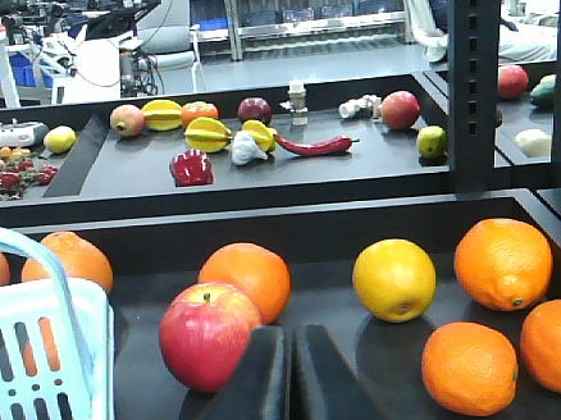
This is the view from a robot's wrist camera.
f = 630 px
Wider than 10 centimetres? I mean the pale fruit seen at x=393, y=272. no
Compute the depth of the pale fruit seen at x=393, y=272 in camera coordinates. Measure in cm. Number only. 62.8
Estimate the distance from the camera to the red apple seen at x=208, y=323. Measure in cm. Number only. 55.3
